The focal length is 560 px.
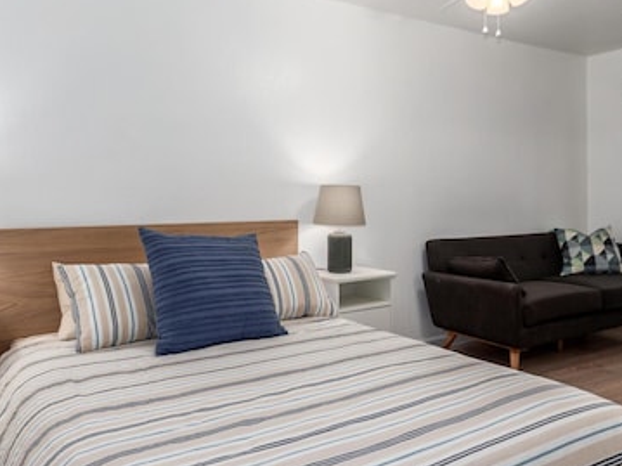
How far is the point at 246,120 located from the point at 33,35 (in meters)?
1.24

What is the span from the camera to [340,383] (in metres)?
1.89

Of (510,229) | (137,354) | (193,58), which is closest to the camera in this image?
(137,354)

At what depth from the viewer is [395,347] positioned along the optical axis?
234cm

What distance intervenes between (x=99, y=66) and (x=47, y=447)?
6.68 ft

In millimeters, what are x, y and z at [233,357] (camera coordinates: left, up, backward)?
(303, -480, -2186)

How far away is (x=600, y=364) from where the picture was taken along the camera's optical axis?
396 centimetres

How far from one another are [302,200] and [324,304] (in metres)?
0.92

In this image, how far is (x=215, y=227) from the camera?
3.27m

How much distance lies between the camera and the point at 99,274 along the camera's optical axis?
2495mm

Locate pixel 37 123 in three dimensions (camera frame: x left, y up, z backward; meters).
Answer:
(1.36, 0.54, -2.74)

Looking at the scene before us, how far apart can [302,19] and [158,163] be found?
1376 mm

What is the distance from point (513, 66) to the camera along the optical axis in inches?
190

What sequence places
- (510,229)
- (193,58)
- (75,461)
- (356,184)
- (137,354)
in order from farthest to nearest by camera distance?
1. (510,229)
2. (356,184)
3. (193,58)
4. (137,354)
5. (75,461)

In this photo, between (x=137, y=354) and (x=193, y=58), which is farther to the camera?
(x=193, y=58)

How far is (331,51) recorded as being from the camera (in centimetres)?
376

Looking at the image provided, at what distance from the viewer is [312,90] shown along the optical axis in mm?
3684

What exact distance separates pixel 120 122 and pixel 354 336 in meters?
1.67

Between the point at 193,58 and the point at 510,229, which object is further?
the point at 510,229

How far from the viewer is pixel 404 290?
4.21 meters

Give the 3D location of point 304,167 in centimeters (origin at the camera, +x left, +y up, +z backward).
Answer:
(5, 44, -368)

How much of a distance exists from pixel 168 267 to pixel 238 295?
12.6 inches

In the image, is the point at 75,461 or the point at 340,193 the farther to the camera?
the point at 340,193
